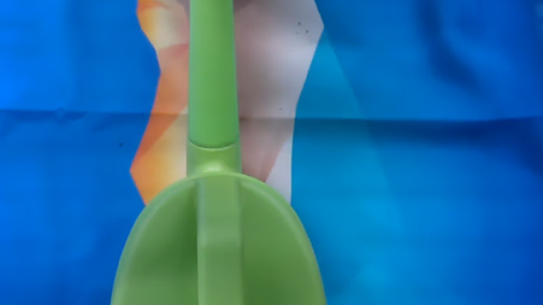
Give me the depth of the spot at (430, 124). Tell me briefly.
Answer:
Roughly 0.456 m from the viewpoint.
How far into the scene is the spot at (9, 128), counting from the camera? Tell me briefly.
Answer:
0.429 m, roughly.
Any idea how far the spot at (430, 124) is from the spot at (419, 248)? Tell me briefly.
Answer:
Estimated: 0.102 m.
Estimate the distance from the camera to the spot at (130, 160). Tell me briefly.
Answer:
About 0.437 m from the camera.
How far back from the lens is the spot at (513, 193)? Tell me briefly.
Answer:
Depth: 0.461 m.
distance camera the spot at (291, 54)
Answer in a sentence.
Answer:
I'd say 0.449 m.
